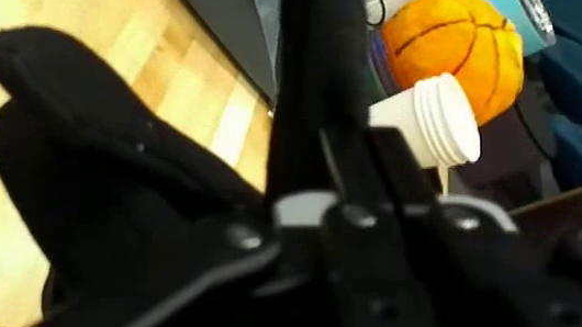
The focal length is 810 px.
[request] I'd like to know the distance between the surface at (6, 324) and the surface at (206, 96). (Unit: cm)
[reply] It comes to 25.8 cm.
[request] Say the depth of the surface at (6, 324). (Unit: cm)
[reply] Close to 37.6 cm.
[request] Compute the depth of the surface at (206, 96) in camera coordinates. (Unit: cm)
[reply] Roughly 59.0 cm.
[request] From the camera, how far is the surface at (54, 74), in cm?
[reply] 16.6 cm, roughly.
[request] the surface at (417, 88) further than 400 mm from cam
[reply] yes
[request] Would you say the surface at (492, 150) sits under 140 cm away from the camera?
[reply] no
